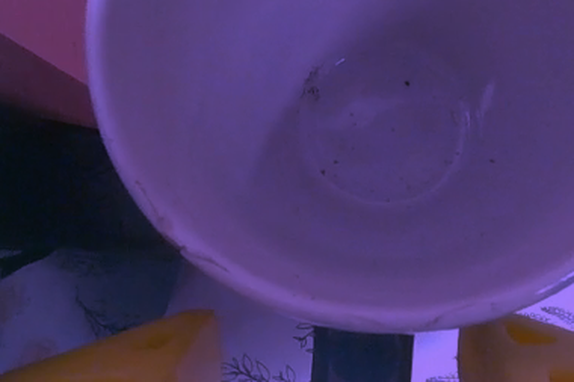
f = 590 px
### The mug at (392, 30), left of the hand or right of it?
right

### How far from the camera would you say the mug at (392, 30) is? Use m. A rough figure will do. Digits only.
0.14

